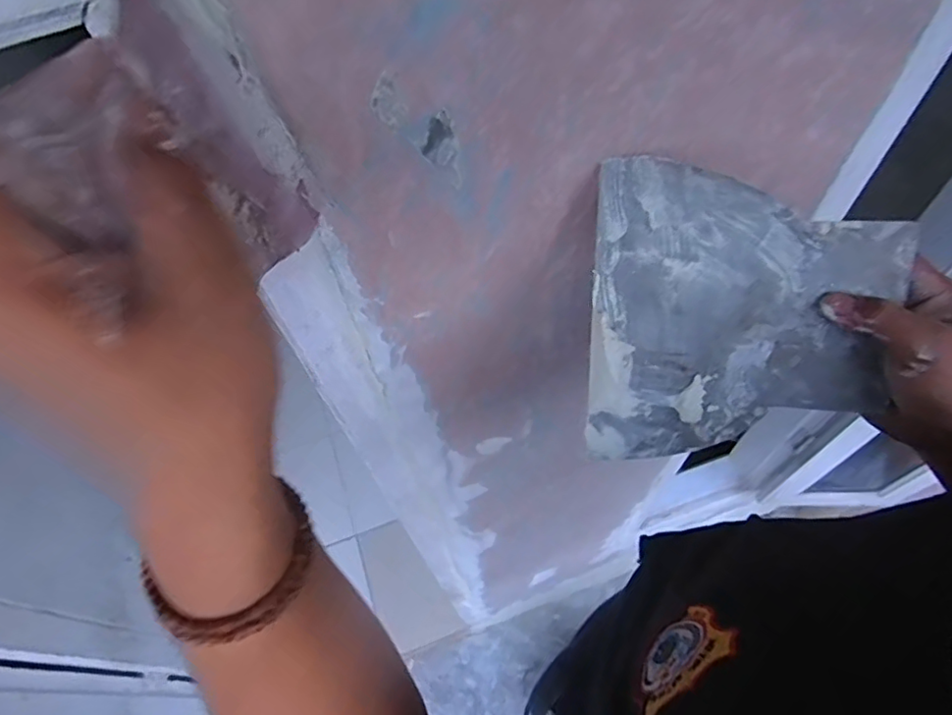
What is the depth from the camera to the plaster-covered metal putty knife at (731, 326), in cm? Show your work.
Edges: (592, 294), (908, 294)
True span across the view ≈ 19.7 cm
Span in the image = 908 - 592 = 316 px
Focal length ≈ 570 px
Depth = focal length * true span / span in the image = 570 * 19.7 / 316 = 35.5 cm
